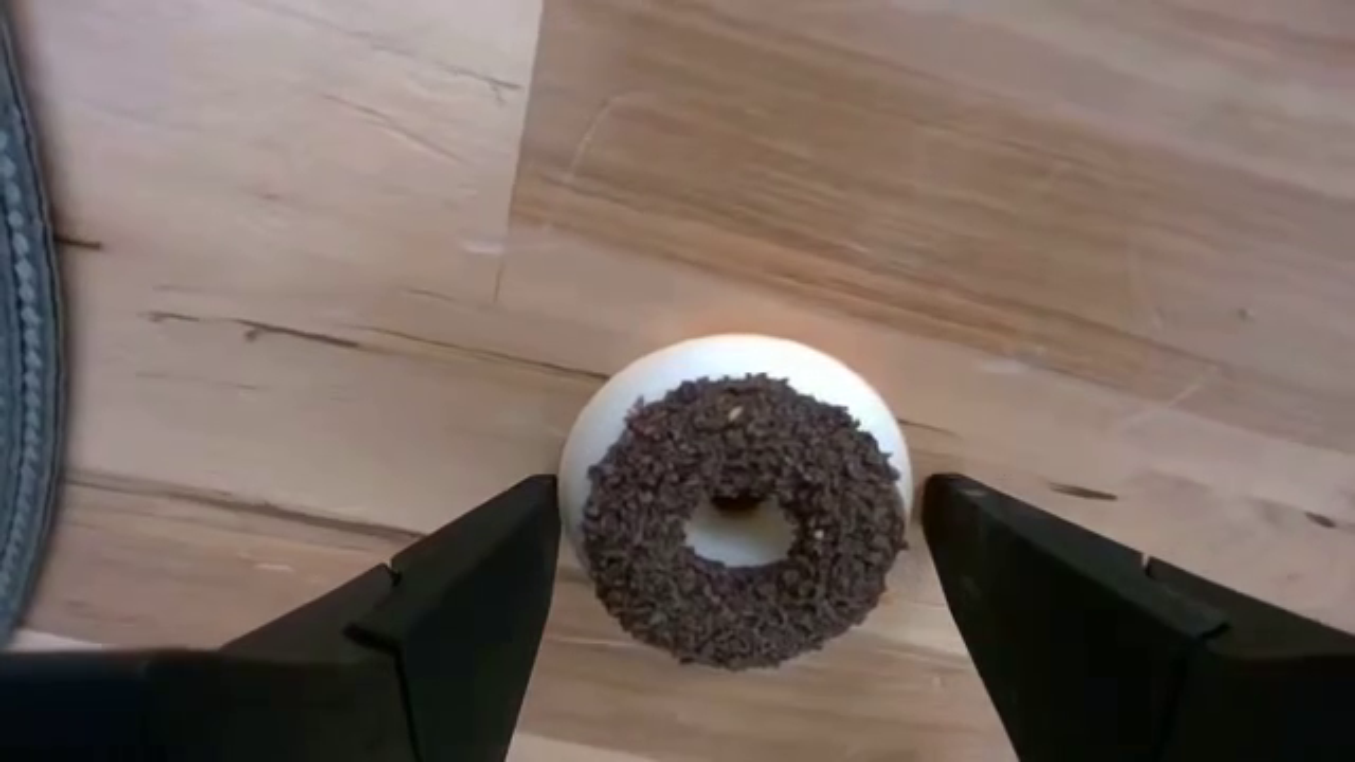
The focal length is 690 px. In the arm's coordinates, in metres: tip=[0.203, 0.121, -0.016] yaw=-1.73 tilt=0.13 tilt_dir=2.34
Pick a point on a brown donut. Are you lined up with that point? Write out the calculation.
Brown donut: at (735, 441)
Going straight down, the gripper lands at: (756, 501)
Gap right in the image ≈ -0.003 m
Gap up in the image ≈ 0.019 m
Image right, in the arm's axes = (cos(yaw), sin(yaw)) = (cos(-1.73), sin(-1.73)) = (-0.159, -0.987)
Image up, in the arm's axes = (-sin(yaw), cos(yaw)) = (0.987, -0.159)
Move = gap right * image right + gap up * image up = -0.003 * (-0.159, -0.987) + 0.019 * (0.987, -0.159) = (0.019, 0.000) m
Goal = tip + move = (0.203, 0.121) + (0.019, 0.000) = (0.222, 0.121) m
Length of the move = sqrt(0.019^2 + 0.000^2) = 0.019 m
Lined up (within 0.02 m)? 0.019 < 0.02, so yes
